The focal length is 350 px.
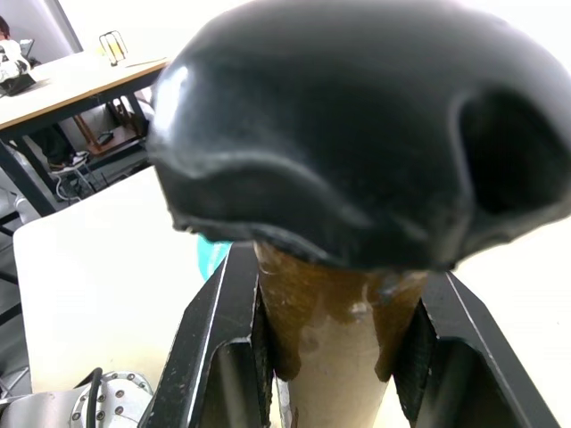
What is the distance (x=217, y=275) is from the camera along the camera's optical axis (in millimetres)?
68

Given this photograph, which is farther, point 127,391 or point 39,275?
point 39,275

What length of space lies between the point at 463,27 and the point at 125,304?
1.533 ft

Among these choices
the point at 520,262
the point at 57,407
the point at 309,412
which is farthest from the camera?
the point at 520,262

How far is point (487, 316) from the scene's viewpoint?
6.1 centimetres

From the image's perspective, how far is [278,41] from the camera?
0.161 feet

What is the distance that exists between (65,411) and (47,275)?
33.4cm

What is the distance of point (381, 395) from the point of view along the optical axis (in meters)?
0.08

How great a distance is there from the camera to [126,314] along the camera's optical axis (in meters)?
0.42

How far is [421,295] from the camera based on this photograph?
2.52 inches

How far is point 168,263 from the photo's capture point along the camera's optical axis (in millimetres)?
477

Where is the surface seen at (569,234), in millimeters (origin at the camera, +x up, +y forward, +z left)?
(-25, 380, -315)

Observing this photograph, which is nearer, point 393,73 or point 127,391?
point 393,73

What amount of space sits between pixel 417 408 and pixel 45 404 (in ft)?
0.97

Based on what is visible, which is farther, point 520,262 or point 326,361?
point 520,262

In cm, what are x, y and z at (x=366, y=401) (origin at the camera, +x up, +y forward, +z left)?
(-4.0, 7.3, -1.7)

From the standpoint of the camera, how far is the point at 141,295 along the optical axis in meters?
0.44

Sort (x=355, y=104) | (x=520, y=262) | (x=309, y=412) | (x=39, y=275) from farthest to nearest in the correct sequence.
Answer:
(x=39, y=275) > (x=520, y=262) > (x=309, y=412) > (x=355, y=104)

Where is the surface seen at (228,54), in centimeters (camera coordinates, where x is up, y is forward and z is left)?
(2.2, 4.9, 0.8)

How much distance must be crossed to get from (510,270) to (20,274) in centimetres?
67.2

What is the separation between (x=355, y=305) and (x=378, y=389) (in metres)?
0.03

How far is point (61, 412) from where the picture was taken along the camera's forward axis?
24.9 cm

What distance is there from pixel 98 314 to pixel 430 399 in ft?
1.51
